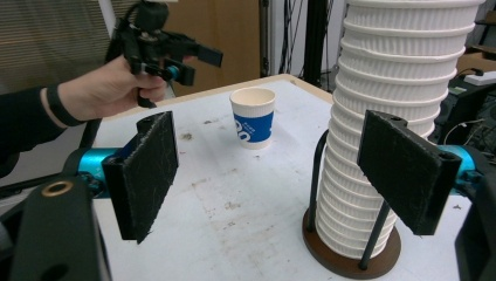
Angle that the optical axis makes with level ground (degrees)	33°
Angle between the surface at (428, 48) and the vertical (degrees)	0°
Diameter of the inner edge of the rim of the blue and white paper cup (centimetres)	6.6 centimeters
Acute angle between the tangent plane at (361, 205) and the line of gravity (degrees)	2°
